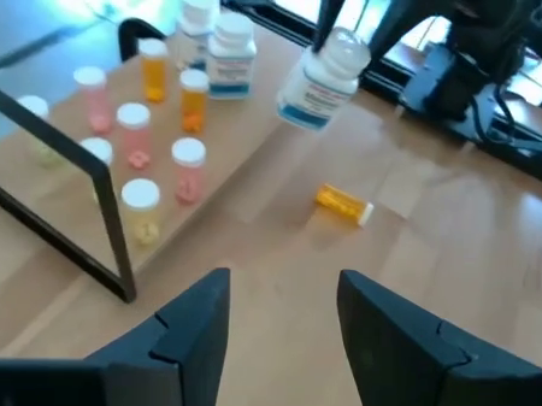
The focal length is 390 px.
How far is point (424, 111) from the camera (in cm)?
56.1
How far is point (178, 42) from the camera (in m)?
0.444
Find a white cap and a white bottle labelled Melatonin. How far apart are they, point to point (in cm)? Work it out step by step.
White cap: at (141, 196), depth ~ 29.0 cm
White bottle labelled Melatonin: at (196, 18), depth ~ 41.6 cm
Offset across the image ~ 20.1 cm
Depth offset = 41.6 - 29.0 = 12.6 cm
Total distance = sqrt(offset across the image**2 + depth offset**2) = sqrt(20.1**2 + 12.6**2) = 23.7 cm
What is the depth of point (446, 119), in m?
0.561
